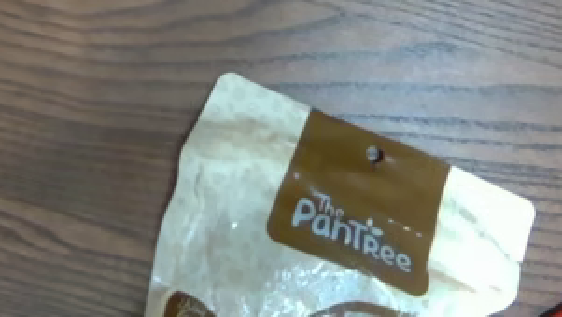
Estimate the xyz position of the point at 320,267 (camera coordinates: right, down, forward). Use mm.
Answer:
(16, 43, 250)

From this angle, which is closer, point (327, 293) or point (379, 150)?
point (327, 293)

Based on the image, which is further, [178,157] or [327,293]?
[178,157]

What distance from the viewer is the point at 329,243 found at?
0.251 metres

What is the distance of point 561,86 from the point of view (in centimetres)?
28.3

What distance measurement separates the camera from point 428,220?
0.881ft

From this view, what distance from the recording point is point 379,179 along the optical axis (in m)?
0.270

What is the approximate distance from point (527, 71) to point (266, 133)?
12.7 cm

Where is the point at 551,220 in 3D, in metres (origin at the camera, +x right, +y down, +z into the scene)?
(0.126, 0.029, 0.285)

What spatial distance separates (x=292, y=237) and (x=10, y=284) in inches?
5.19

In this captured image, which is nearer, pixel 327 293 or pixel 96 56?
pixel 327 293

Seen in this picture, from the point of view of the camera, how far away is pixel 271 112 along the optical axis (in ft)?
0.907

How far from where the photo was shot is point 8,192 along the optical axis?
0.911ft

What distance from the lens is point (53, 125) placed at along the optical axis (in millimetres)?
277

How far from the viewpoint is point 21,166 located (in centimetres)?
27.7

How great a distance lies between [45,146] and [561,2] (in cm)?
25.1

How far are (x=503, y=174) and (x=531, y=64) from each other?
0.176 ft

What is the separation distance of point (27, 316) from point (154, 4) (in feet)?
0.499

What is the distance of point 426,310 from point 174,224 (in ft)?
0.369

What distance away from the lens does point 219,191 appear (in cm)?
25.7

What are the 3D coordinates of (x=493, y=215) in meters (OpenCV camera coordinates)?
(0.097, 0.025, 0.280)
